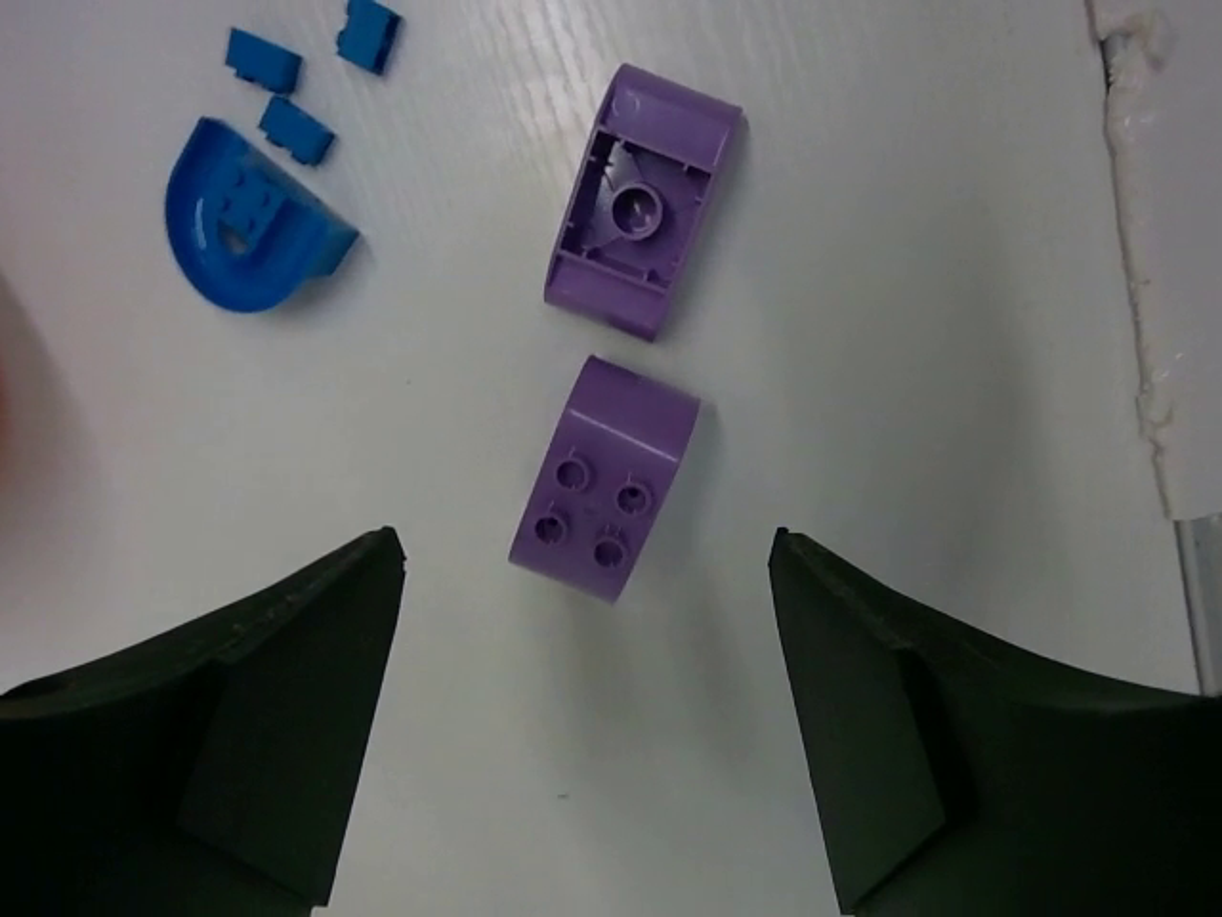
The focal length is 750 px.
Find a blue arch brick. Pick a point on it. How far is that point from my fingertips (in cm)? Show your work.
Where the fingertips would meet: at (584, 552), depth ≈ 14.9 cm
Blue arch brick: at (256, 222), depth ≈ 19.5 cm
Forward = object depth - fingertip depth = 19.5 - 14.9 = 4.6 cm
Right of the fingertips ≈ -8.8 cm
Down from the fingertips ≈ -8.1 cm
Distance = √(forward² + right² + down²) = √(4.6² + (-8.8)² + (-8.1)²) = 12.8 cm
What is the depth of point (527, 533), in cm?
19.3
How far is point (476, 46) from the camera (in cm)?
19.0
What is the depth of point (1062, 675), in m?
0.08
